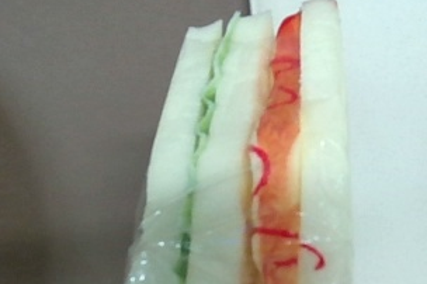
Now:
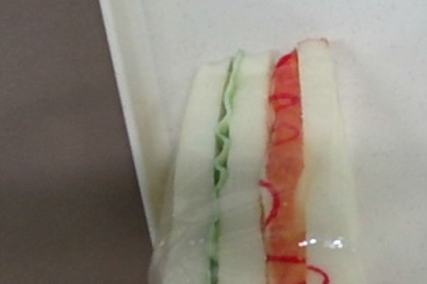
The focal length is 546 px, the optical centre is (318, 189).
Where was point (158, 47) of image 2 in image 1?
hidden
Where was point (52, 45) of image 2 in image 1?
hidden
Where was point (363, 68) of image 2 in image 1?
[392, 70]
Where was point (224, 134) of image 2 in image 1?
moved
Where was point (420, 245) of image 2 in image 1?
[420, 174]
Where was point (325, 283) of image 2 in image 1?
moved
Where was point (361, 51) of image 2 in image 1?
[392, 60]
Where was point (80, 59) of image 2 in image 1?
hidden
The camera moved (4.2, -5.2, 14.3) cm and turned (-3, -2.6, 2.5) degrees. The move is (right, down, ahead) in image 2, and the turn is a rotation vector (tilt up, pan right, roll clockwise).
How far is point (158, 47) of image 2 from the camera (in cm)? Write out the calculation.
Match in image 1: hidden, so can't triangulate
Depth ≈ 19.2 cm
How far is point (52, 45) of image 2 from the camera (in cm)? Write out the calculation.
Match in image 1: hidden, so can't triangulate
Depth ≈ 19.5 cm
